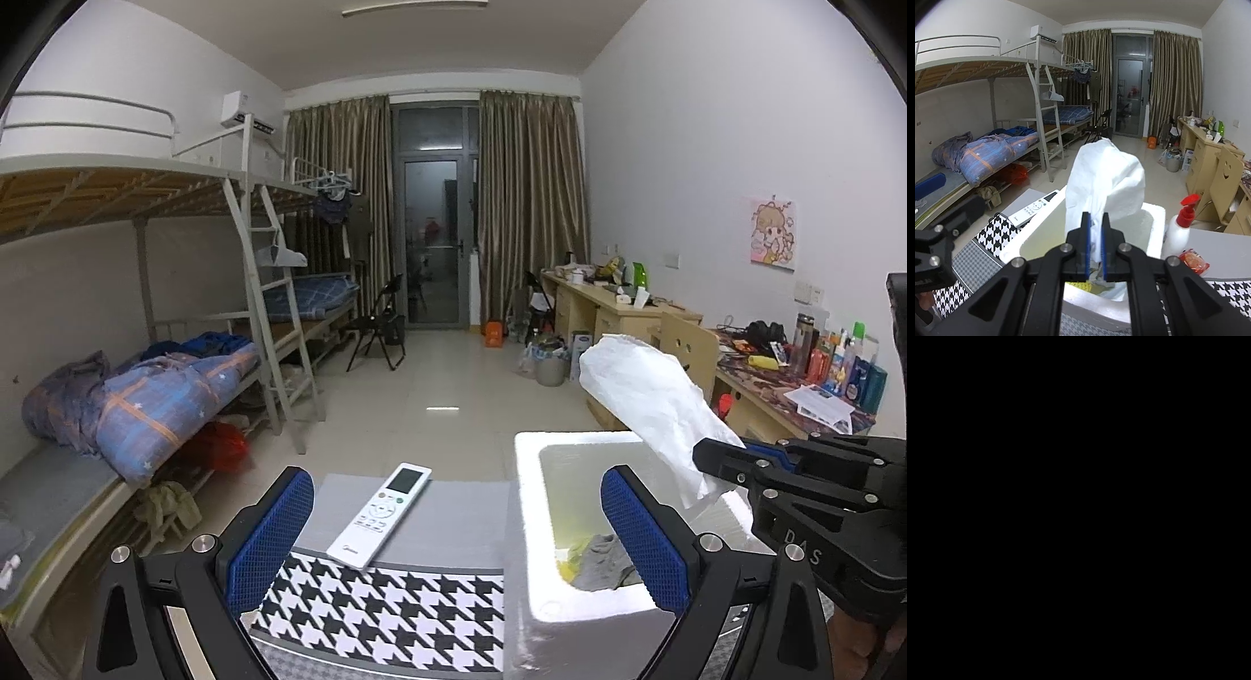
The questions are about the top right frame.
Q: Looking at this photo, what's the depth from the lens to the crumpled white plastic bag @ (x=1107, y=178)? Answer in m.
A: approx. 0.14 meters
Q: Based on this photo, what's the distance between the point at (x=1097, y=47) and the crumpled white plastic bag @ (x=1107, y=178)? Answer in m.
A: approx. 3.96 meters
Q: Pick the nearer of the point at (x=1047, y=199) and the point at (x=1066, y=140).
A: the point at (x=1047, y=199)
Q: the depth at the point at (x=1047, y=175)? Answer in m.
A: approx. 2.13 meters
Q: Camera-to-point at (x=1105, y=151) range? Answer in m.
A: approx. 0.17 meters
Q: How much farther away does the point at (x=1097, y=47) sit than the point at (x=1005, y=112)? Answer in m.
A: approx. 0.54 meters
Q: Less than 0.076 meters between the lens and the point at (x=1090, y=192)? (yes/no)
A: no
